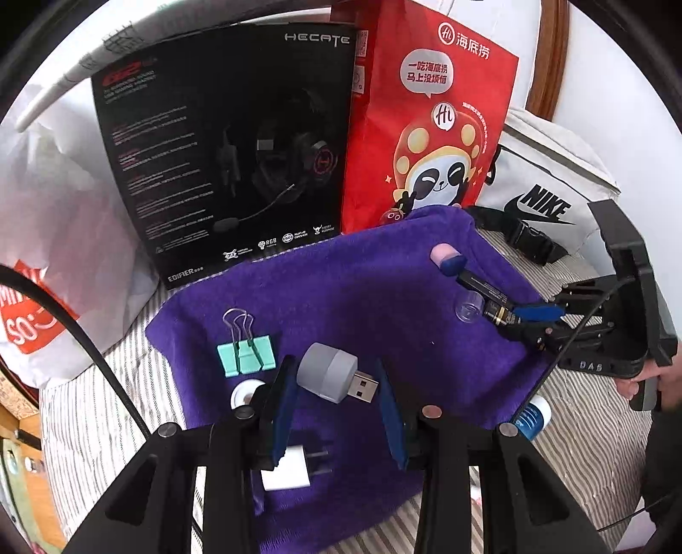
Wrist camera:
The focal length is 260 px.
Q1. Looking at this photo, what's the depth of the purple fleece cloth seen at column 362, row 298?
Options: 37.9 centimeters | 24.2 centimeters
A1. 24.2 centimeters

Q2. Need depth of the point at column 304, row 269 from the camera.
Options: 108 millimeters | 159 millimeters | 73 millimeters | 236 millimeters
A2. 236 millimeters

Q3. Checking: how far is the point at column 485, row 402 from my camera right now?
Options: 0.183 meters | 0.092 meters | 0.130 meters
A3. 0.183 meters

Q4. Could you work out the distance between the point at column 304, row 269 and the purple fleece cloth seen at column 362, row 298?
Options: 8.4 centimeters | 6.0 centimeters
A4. 6.0 centimeters

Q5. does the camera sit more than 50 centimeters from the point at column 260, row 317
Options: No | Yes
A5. No

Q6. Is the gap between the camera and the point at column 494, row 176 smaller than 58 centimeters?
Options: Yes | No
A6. Yes

